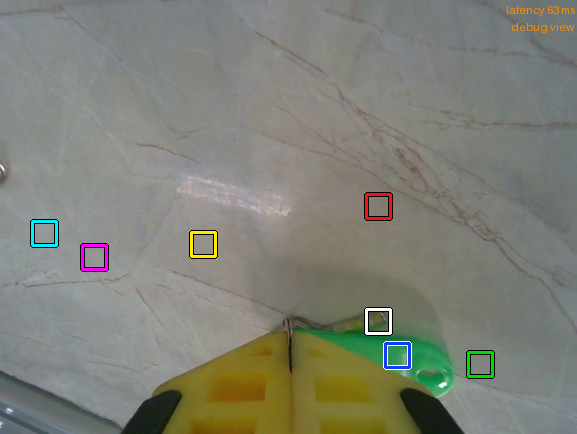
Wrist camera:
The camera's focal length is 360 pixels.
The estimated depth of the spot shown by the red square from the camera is eighty-one millimetres.
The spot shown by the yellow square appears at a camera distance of one hundred one millimetres.
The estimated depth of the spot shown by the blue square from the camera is ninety-two millimetres.
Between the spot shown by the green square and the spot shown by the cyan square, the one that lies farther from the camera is the spot shown by the cyan square.
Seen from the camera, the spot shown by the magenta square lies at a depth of one hundred seventeen millimetres.
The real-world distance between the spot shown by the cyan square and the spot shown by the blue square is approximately one hundred nineteen millimetres.
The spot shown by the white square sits ninety-three millimetres from the camera.
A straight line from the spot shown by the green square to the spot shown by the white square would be twenty-eight millimetres long.
